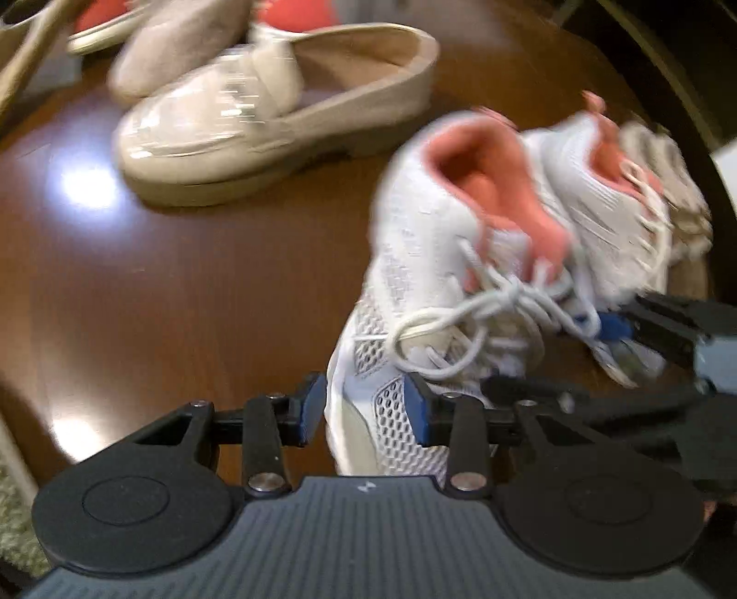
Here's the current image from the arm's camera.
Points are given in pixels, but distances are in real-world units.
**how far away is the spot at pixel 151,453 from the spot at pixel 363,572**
6 cm

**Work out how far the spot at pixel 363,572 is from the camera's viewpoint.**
4 cm

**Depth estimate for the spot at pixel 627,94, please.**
37 cm

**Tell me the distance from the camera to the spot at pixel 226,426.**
9 cm

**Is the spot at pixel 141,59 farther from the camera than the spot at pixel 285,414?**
yes

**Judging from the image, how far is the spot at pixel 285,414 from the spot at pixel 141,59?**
30 cm

